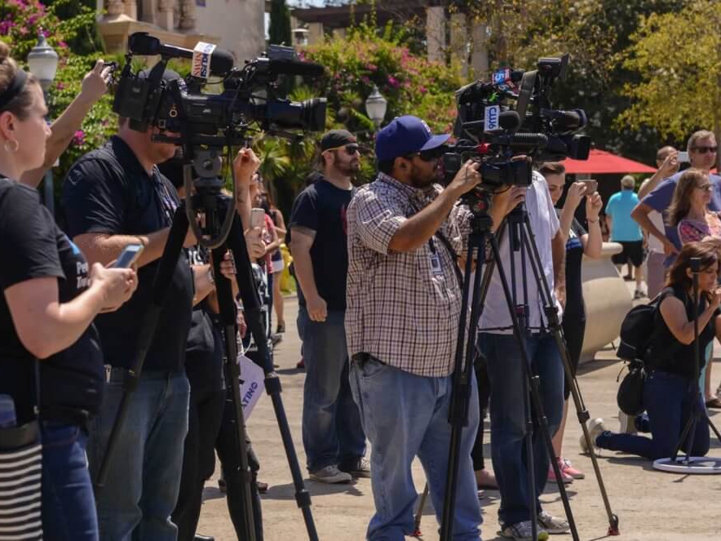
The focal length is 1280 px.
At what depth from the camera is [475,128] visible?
17.0 feet

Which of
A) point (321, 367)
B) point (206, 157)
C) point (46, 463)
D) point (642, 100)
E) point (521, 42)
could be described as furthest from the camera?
point (642, 100)

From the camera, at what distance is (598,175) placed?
36.2m

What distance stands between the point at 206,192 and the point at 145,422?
2.76 ft

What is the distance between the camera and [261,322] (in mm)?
3919

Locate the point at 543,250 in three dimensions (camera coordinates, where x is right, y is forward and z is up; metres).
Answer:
(0.89, 6.23, 0.10)

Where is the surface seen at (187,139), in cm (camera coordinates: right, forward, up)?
(-53, 393, 40)

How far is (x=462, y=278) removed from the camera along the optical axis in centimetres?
536

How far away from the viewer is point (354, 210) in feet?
16.8

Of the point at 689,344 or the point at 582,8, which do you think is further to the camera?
the point at 582,8

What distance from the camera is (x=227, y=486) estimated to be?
5526mm

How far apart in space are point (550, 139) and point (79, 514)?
289cm

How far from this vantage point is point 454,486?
15.9 ft

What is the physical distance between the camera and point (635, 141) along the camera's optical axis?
3971 centimetres

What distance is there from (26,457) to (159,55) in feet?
5.14

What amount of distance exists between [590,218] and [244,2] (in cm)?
2790

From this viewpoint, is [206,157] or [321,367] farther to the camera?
[321,367]

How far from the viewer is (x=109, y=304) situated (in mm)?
3396

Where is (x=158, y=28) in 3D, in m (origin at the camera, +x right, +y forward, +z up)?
(-4.63, 29.38, 5.54)

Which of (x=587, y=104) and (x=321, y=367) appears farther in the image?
(x=587, y=104)

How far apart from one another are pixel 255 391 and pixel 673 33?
88.8 ft

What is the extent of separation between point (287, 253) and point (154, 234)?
16.0 m

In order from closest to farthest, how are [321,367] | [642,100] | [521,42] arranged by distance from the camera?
1. [321,367]
2. [521,42]
3. [642,100]
